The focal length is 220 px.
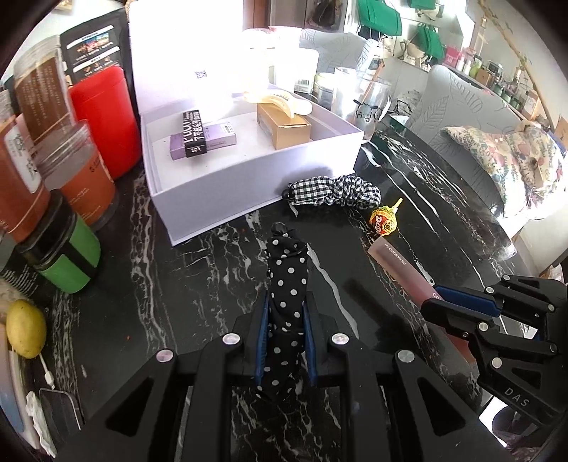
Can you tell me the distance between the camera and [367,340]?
0.143 metres

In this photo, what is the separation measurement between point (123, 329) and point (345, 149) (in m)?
0.273

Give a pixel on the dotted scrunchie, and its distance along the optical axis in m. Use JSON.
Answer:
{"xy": [288, 284], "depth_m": 0.111}

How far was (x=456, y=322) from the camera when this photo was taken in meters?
0.096

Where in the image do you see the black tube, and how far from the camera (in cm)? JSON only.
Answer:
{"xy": [194, 133], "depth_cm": 22.4}

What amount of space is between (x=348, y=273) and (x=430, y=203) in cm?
17.4

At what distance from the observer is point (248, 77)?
294mm

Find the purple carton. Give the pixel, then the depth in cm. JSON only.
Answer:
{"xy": [213, 137], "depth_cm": 25.3}

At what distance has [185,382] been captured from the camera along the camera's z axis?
0.063 m

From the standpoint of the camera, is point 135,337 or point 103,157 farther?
point 103,157

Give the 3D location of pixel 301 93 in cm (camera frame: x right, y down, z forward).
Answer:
(4.4, -35.3, 43.9)

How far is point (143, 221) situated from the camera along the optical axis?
192mm

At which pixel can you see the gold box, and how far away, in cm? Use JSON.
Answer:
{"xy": [284, 124], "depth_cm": 23.6}

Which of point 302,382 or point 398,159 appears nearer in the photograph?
point 302,382

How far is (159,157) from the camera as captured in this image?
0.821ft

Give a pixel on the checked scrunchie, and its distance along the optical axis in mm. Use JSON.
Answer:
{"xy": [334, 192], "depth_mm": 199}

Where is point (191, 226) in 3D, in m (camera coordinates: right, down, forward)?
(-0.079, -0.012, 0.177)

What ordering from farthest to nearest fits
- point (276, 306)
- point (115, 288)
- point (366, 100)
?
1. point (366, 100)
2. point (115, 288)
3. point (276, 306)

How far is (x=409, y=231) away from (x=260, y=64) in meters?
0.412

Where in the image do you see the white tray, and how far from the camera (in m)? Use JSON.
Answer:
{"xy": [249, 185], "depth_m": 0.181}

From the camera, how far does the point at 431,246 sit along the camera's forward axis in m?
0.197

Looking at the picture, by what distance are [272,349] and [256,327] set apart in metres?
0.027

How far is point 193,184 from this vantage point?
0.485ft
